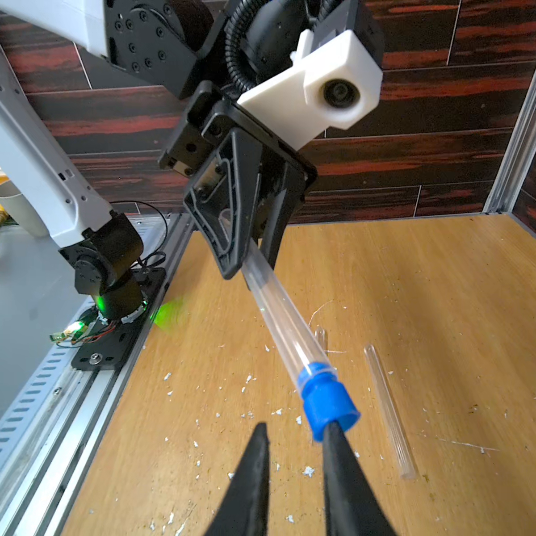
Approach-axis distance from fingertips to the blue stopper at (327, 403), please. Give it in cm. Close to 0.5 centimetres.
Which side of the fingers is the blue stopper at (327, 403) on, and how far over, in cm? I'd say 1.2 centimetres to the right.
